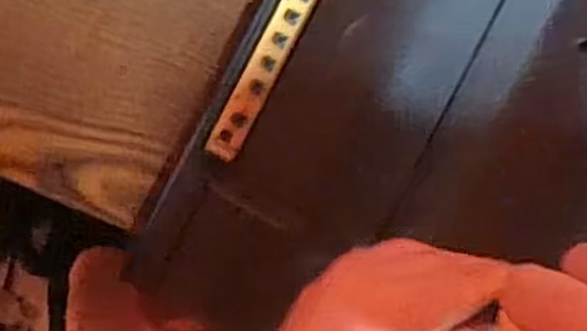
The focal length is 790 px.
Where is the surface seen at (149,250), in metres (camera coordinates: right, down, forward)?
(-0.069, 0.041, 0.380)

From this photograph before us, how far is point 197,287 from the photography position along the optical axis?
0.374 metres

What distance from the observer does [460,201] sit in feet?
1.192

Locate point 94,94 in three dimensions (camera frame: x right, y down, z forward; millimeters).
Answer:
(-98, -35, 387)

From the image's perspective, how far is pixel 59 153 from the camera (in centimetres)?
38.7

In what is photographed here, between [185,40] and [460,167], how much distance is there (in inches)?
5.78

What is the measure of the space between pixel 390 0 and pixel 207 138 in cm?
11.0

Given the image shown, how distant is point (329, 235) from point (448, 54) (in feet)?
0.329

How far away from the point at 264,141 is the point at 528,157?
0.402 ft

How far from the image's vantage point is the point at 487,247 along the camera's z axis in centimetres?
36.1

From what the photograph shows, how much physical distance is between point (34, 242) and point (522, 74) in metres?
0.657

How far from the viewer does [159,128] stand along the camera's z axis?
39.2 centimetres

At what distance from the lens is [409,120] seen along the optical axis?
368 millimetres

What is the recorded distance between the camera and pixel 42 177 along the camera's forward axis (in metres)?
0.386

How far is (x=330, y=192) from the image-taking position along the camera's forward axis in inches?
14.62

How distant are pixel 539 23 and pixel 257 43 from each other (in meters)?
0.132

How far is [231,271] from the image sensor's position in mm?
372

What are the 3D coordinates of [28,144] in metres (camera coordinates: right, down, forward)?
(-0.130, -0.010, 0.384)
